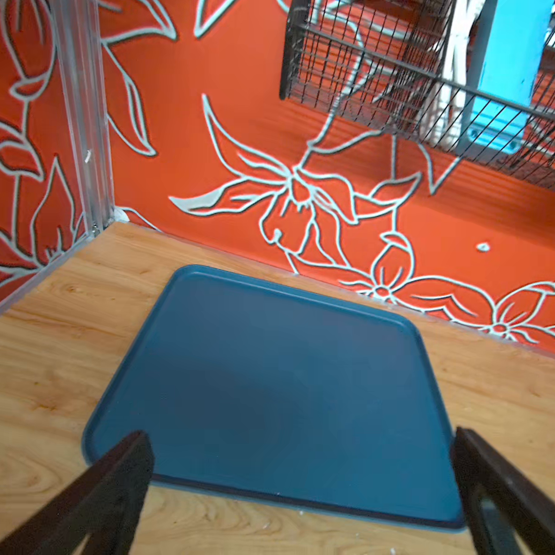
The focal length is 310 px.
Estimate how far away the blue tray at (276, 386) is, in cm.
39.0
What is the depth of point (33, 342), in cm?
33.0
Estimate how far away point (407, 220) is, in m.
0.491
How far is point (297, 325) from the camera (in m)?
0.447
